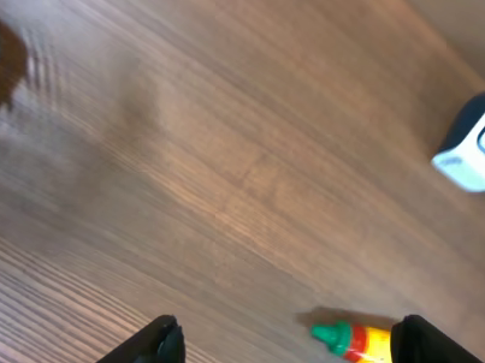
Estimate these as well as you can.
Query: How far do the fingertips need to slide left or right to match up with the green lid at (333, 334)?
a. left by 4.7 cm
b. right by 4.7 cm
Result: b
Query: How far is the bottle at (360, 343) in front of your fingers, counting only the direction they point?
a. 26.2 cm
b. 12.6 cm
Result: a
Query: What planar nudge makes the fingers point straight at the bottle at (360, 343)?
a. right by 7.7 cm, down by 27.9 cm
b. left by 7.7 cm, down by 27.9 cm
c. left by 7.7 cm, up by 27.9 cm
d. right by 7.7 cm, up by 27.9 cm
Result: a
